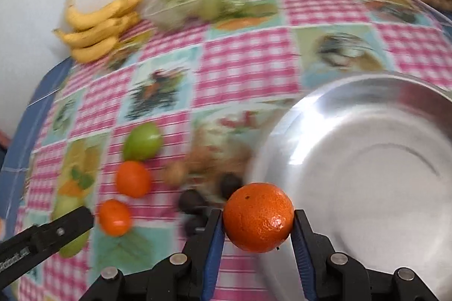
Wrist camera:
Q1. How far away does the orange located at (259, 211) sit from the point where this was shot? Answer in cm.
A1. The camera is 10.4 cm from the orange located at (259, 211).

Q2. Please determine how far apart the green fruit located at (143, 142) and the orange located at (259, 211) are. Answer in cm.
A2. ~15.8 cm

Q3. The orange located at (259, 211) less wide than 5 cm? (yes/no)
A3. yes

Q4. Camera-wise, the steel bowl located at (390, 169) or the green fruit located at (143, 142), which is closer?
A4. That's the steel bowl.

